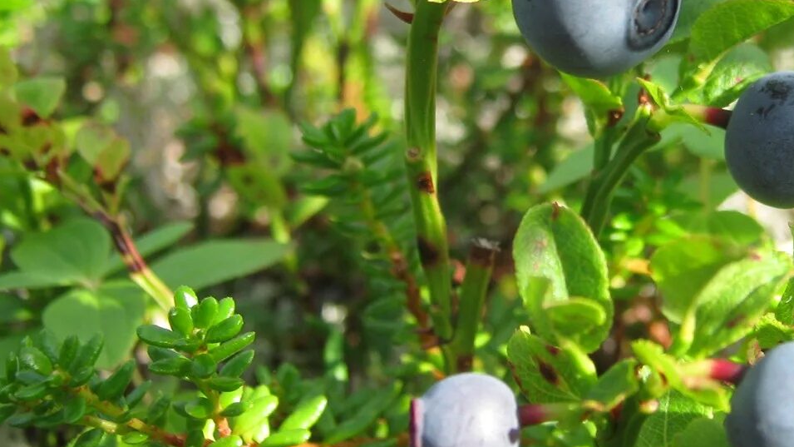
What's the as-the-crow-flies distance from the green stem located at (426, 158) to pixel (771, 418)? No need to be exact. About 29mm.
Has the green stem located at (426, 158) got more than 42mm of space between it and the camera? Yes.
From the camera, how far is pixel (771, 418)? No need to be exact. About 76mm.
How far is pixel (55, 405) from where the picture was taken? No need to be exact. About 97mm.
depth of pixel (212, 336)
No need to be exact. About 95mm.
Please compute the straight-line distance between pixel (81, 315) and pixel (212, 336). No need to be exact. About 22mm.
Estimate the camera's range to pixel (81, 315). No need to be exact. About 113mm.
